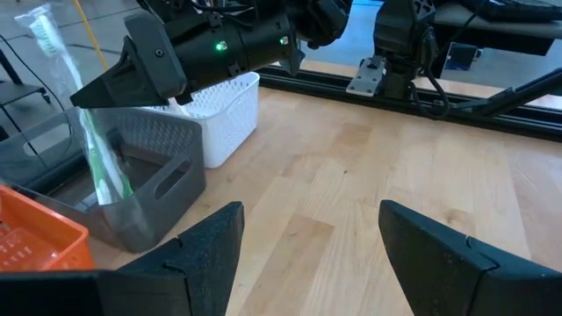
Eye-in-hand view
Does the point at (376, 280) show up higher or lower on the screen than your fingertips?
lower
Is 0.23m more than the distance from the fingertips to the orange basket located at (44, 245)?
no
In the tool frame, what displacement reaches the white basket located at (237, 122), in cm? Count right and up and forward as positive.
[-7.4, -2.9, 28.9]
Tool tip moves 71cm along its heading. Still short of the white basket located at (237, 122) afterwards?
no
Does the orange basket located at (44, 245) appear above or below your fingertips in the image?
below
